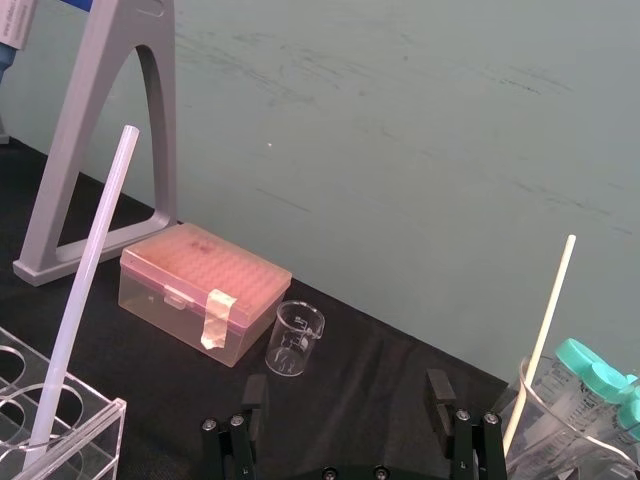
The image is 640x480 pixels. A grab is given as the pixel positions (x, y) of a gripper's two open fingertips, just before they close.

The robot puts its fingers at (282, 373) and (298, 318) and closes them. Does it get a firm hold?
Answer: Yes

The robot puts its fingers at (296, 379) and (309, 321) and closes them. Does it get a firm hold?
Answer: Yes

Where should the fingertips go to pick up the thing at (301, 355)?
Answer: [[275, 379], [327, 329]]

